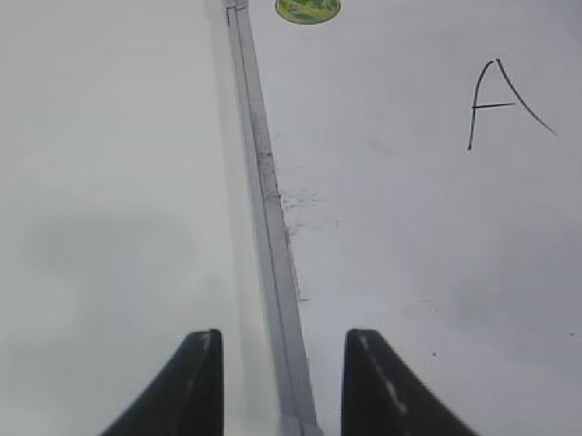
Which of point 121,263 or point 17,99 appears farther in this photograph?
point 17,99

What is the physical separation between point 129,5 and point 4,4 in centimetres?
10.9

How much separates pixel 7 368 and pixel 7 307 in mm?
39

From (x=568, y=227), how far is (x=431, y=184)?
0.085 meters

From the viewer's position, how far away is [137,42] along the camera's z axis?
518 millimetres

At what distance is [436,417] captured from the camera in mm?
88

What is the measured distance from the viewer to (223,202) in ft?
1.355

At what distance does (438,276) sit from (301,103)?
6.70 inches

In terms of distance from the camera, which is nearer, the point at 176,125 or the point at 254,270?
the point at 254,270

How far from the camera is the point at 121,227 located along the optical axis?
0.400 meters

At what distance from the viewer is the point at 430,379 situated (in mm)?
335

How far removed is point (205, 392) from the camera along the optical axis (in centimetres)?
9.4

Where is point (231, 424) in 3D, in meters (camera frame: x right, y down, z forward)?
(-0.030, 0.104, 0.323)

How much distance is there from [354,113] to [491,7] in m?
0.179

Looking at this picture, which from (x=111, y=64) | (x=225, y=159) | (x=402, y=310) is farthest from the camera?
(x=111, y=64)

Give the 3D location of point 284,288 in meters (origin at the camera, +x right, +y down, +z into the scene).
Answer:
(-0.004, 0.041, 0.370)

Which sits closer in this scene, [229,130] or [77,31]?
[229,130]

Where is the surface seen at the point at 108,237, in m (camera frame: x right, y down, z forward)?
(-0.113, 0.012, 0.395)

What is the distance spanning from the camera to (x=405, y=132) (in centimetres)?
45.0

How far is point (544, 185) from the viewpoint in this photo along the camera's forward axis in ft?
1.378

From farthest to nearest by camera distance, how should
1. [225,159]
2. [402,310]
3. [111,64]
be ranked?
[111,64] > [225,159] > [402,310]

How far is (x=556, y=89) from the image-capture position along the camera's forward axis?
479mm

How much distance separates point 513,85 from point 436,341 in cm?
23.0
